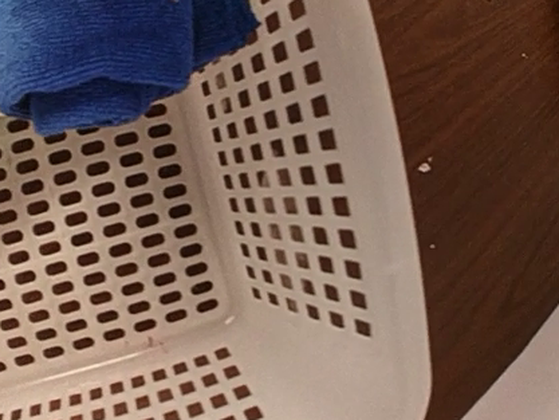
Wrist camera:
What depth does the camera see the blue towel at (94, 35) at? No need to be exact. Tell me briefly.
Estimated at 11 cm.

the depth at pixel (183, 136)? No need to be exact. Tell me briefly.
Estimated at 20 cm.

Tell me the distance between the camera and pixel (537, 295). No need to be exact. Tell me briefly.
Maybe 30 cm.

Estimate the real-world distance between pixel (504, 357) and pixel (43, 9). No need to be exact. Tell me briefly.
Just about 34 cm.

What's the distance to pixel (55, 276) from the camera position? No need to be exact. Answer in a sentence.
The camera is 19 cm from pixel (55, 276).

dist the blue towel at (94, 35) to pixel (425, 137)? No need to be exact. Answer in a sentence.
My estimate is 20 cm.

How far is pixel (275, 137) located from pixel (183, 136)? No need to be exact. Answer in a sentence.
That's roughly 6 cm.

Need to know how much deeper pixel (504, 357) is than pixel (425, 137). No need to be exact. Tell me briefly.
4 cm farther.

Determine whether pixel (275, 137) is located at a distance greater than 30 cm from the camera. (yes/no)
no

